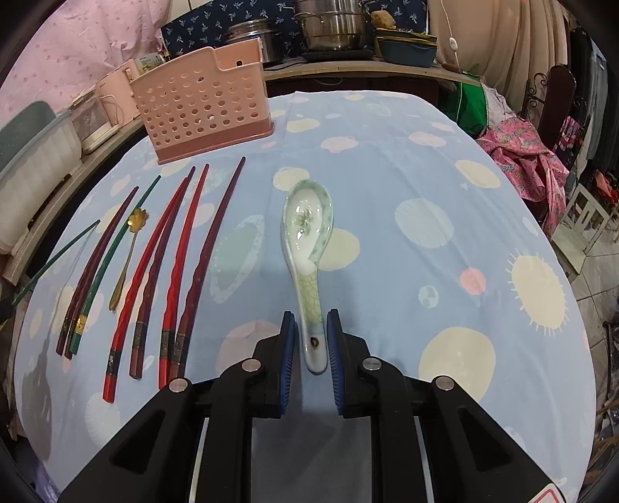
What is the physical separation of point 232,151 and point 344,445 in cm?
31.2

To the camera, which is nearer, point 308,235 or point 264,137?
point 308,235

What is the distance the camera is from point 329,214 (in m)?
0.157

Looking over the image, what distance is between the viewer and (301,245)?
148 millimetres

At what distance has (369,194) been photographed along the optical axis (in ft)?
0.606

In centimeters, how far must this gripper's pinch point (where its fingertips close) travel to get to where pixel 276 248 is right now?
5.9

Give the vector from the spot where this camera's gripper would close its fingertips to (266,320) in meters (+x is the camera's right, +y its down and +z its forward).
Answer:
(-0.026, -0.003, 0.001)

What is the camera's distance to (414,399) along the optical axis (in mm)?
65

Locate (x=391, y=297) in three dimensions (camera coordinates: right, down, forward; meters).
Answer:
(0.045, 0.021, 0.129)

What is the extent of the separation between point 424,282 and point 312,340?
7.3 centimetres

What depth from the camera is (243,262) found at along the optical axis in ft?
0.518

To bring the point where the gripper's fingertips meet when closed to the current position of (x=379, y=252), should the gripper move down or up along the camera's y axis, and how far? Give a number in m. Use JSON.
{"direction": "up", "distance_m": 0.041}

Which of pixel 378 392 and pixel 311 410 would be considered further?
pixel 311 410

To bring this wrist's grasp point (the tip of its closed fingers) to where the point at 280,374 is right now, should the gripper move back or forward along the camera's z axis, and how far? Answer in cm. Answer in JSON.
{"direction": "back", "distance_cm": 5.3}

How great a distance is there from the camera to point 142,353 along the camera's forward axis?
12.2cm

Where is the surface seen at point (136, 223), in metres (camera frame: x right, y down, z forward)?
(-0.183, -0.038, 0.200)

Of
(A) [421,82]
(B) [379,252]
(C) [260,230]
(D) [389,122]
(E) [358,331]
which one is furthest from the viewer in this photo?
(A) [421,82]

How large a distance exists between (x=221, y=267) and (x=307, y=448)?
0.125m

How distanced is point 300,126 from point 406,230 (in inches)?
8.97

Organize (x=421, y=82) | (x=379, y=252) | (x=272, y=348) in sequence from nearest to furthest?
(x=272, y=348), (x=379, y=252), (x=421, y=82)

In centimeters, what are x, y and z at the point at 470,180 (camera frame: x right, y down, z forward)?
(15.5, -7.7, 18.7)

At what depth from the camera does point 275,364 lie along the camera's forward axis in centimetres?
8.1

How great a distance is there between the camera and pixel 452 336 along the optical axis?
0.109 m

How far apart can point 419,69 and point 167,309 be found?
915mm

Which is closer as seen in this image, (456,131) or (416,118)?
(456,131)

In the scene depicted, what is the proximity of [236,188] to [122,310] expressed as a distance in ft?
0.489

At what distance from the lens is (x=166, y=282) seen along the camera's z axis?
15.6 cm
